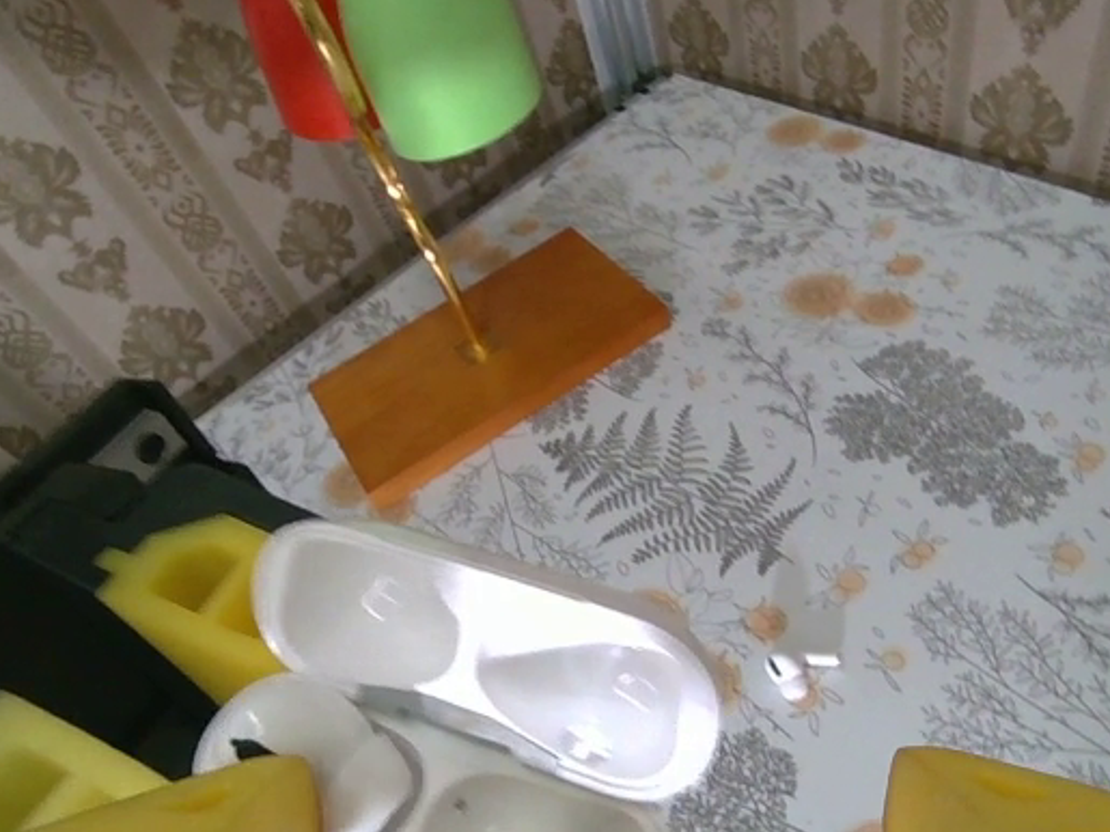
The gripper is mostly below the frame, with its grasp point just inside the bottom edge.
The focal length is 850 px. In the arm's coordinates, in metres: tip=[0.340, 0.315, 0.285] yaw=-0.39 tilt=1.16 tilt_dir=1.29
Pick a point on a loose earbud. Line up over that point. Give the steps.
Loose earbud: pixel (787, 671)
Going straight down, the gripper lands at: (603, 794)
Gap right in the picture ≈ 0.023 m
Gap up in the picture ≈ 0.136 m
Picture right, in the arm's axes = (cos(yaw), sin(yaw)) = (cos(-0.39), sin(-0.39)) = (0.925, -0.380)
Picture up, in the arm's axes = (-sin(yaw), cos(yaw)) = (0.380, 0.925)
Move = gap right × picture right + gap up × picture up = 0.023 × (0.925, -0.380) + 0.136 × (0.380, 0.925) = (0.073, 0.117) m
Target = tip + move = (0.340, 0.315) + (0.073, 0.117) = (0.413, 0.432) m
Distance to move = √(0.073² + 0.117²) = 0.138 m
Already lined up (within 0.02 m)? 0.138 ≥ 0.02, so no
